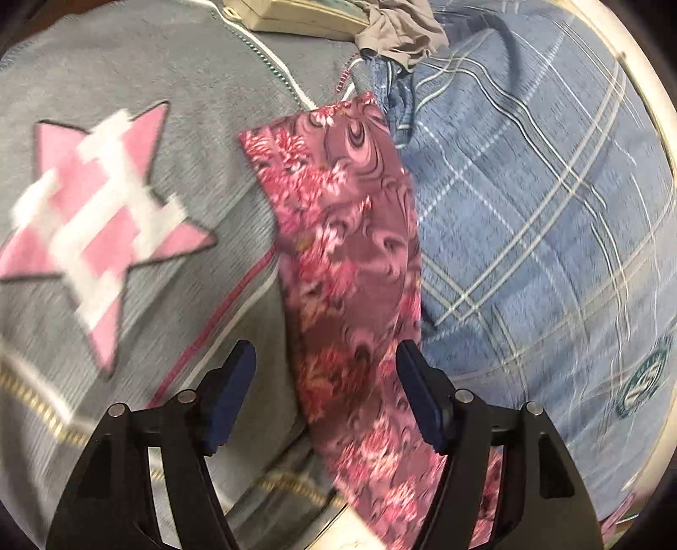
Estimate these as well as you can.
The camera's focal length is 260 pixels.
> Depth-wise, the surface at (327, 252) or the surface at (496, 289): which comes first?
Looks like the surface at (327, 252).
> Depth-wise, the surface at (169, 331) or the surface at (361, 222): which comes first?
Looks like the surface at (169, 331).
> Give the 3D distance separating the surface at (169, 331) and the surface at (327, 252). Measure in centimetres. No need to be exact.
My estimate is 9 centimeters.
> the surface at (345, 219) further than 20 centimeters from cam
No
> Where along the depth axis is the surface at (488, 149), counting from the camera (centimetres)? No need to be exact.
I'd say 15 centimeters.
